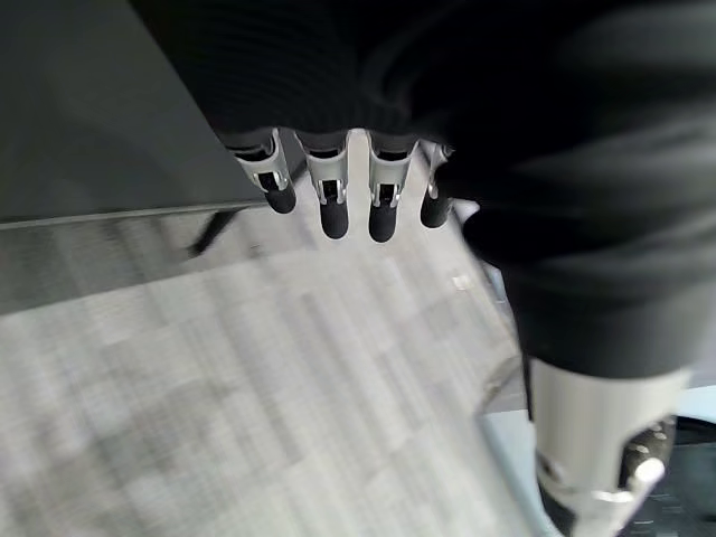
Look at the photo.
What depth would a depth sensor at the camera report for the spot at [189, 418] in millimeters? about 580 mm
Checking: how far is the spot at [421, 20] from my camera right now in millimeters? about 53 mm
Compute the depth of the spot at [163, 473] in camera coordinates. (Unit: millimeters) about 531 mm
